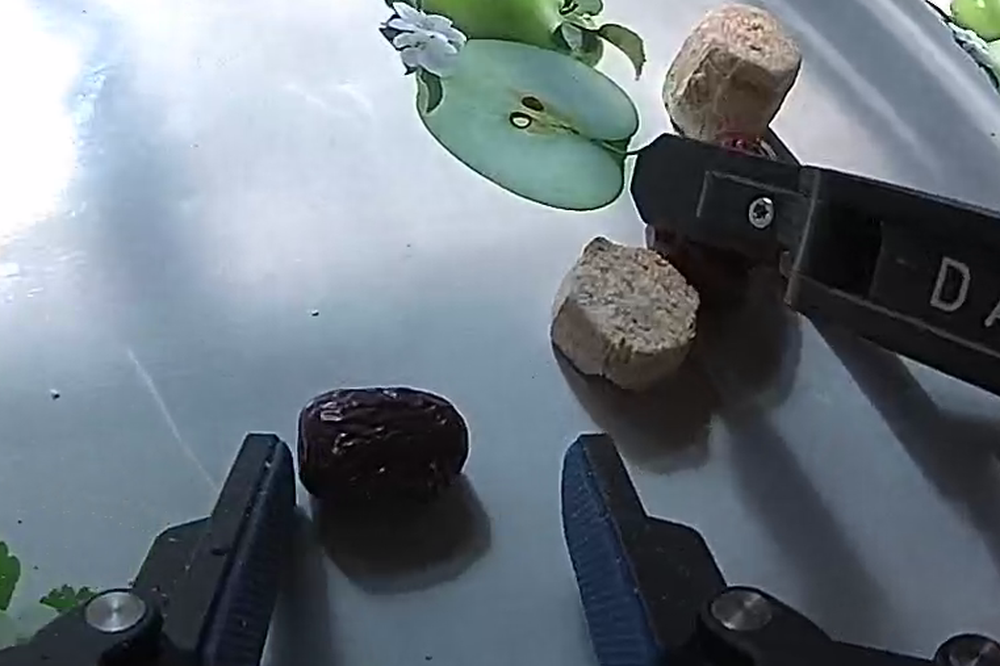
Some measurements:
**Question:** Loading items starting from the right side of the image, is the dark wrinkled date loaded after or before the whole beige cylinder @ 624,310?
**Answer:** After.

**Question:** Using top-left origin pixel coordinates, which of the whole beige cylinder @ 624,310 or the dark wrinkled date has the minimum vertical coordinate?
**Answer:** The whole beige cylinder.

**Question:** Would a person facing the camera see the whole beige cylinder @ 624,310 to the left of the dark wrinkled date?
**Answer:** Yes.

